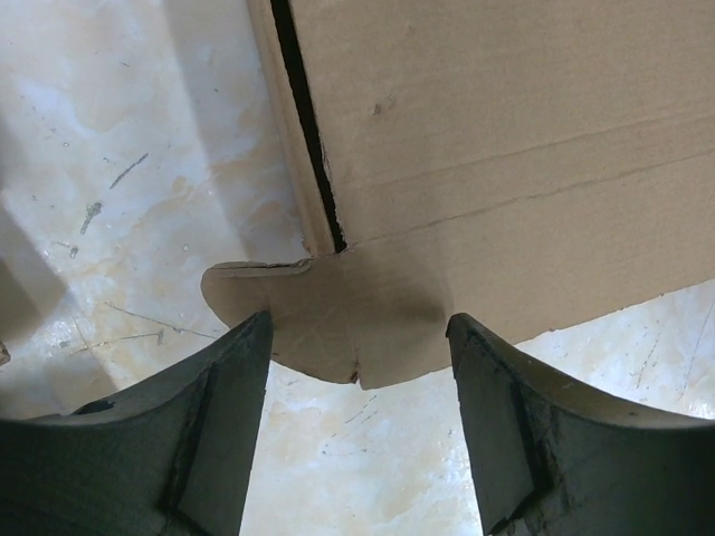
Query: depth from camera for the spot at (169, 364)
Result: Approx. 189 mm.
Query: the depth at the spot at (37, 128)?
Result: Approx. 161 mm.
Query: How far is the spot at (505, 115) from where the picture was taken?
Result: Approx. 133 mm.
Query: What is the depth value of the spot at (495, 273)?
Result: Approx. 151 mm.
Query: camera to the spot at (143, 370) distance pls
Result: Approx. 187 mm.
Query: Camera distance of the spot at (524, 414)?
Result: Approx. 83 mm.
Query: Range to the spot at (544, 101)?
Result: Approx. 135 mm.
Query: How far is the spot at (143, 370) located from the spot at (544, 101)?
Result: Approx. 186 mm.
